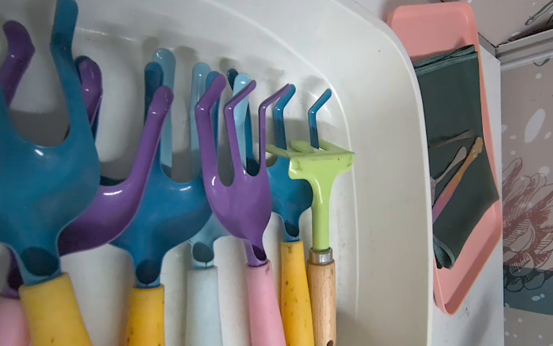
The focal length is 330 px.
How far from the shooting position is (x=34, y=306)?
0.453 feet

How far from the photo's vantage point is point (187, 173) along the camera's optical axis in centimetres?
21.4

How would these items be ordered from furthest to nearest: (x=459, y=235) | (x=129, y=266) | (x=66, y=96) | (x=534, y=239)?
(x=534, y=239)
(x=459, y=235)
(x=129, y=266)
(x=66, y=96)

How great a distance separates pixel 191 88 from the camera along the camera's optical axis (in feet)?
0.70

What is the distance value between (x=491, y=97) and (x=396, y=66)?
46.7 cm

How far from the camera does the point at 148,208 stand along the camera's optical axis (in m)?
0.19

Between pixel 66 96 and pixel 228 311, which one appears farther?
pixel 228 311

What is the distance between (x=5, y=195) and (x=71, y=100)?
49 mm

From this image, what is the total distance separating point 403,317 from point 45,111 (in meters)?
0.28

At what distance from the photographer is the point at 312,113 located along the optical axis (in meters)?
0.27

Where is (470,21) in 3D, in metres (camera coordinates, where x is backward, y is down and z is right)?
(-0.508, -0.222, 0.307)

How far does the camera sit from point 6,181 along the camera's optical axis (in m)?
0.14

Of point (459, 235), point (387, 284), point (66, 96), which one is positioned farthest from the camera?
point (459, 235)

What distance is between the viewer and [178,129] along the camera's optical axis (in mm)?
213

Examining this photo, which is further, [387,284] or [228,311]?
[387,284]

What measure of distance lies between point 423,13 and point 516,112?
421 millimetres

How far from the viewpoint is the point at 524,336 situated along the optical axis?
2.077 feet

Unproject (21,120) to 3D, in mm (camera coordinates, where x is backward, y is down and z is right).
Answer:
(-168, -22, -118)

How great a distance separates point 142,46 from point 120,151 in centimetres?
5.9

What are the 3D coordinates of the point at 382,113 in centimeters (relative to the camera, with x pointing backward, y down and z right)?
(-27.2, -4.6, 9.0)

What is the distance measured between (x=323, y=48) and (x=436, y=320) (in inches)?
14.67

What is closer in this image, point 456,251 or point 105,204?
point 105,204

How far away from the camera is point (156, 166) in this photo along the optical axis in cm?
18.8
